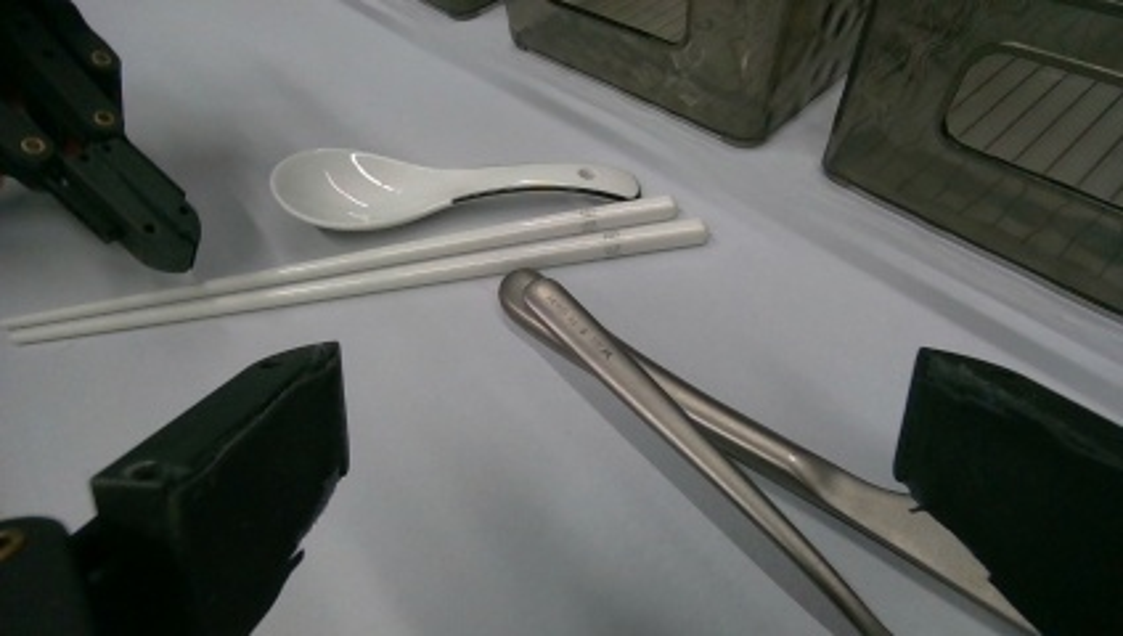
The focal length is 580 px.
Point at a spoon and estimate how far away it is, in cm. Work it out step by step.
Location: (353, 192)
Edges: (274, 189), (636, 189)
Apparent size = 636 - 274 = 362 px
Real size ~ 13.6 cm
Distance from the camera = focal length * real size / apparent size = 580 * 13.6 / 362 = 21.8 cm
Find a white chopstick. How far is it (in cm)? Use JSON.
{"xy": [629, 242], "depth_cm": 19.9}
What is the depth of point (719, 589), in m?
0.133
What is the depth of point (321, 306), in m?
0.201
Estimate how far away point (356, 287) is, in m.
0.202
